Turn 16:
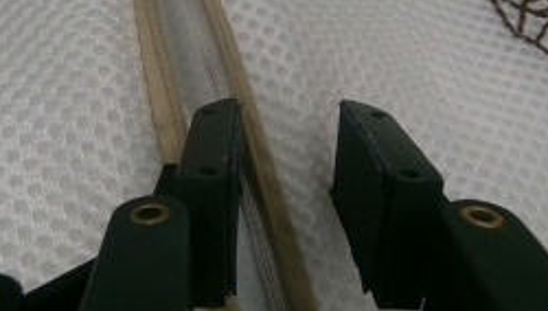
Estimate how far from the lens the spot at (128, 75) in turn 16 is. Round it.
10 centimetres or so.
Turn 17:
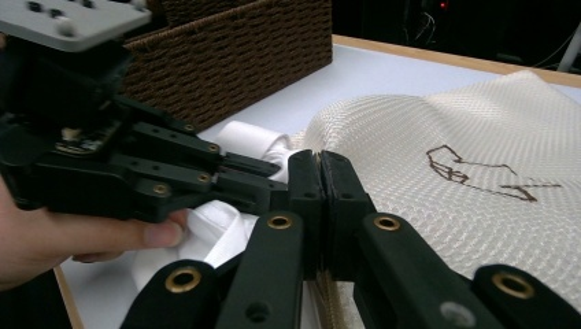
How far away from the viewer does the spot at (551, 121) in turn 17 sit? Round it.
Approximately 27 centimetres.
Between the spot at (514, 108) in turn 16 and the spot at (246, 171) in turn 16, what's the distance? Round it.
I'd say 8 centimetres.
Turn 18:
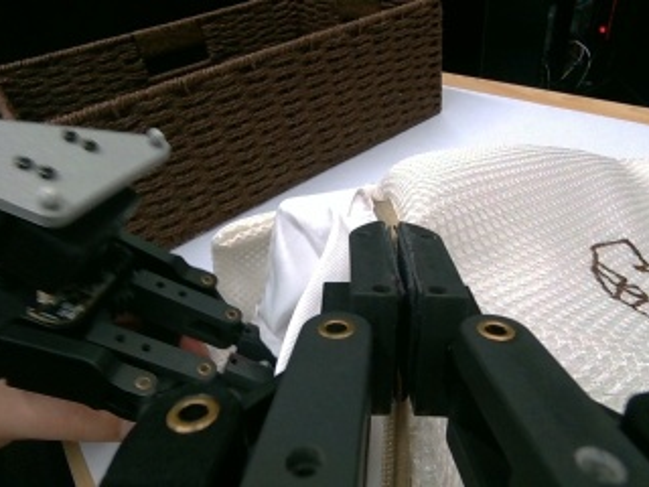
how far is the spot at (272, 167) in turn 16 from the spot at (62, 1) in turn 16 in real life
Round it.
6 centimetres or so.
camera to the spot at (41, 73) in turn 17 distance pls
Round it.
Maybe 11 centimetres.
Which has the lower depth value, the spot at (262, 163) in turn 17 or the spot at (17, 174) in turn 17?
Pretty sure it's the spot at (17, 174) in turn 17.
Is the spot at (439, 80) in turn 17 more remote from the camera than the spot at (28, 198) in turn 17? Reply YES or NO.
YES
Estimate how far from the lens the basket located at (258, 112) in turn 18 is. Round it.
That's 35 centimetres.
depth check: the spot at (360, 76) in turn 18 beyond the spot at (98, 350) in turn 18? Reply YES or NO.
YES
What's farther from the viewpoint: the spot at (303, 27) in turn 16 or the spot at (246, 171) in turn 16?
The spot at (303, 27) in turn 16.
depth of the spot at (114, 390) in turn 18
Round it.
Its depth is about 16 centimetres.
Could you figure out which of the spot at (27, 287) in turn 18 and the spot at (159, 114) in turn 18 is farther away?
The farther one is the spot at (159, 114) in turn 18.
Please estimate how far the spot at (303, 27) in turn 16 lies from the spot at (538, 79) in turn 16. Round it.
6 centimetres
